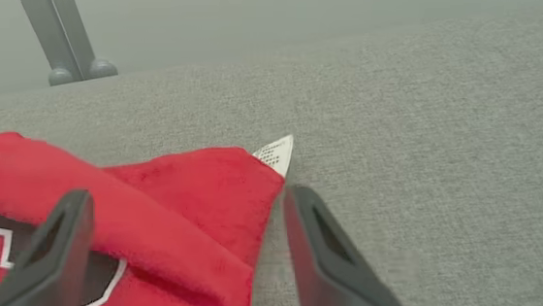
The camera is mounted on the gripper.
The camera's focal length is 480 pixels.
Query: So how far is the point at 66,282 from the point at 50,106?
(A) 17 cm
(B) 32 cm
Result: (B)
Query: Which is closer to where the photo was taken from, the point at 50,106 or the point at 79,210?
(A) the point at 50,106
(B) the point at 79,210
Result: (B)
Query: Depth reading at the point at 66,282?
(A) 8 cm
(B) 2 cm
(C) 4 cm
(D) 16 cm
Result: (A)
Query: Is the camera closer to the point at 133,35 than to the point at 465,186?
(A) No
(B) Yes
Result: (A)
